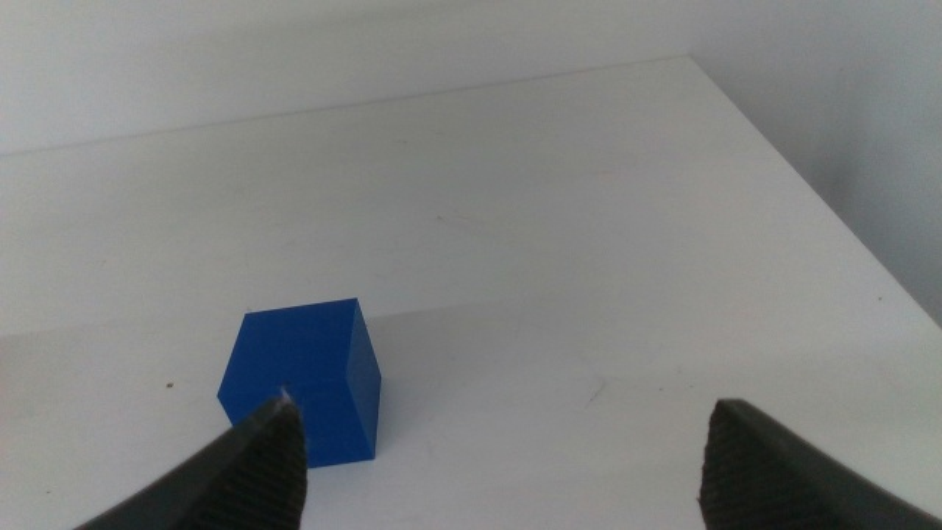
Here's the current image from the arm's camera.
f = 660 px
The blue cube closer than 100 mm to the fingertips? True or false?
False
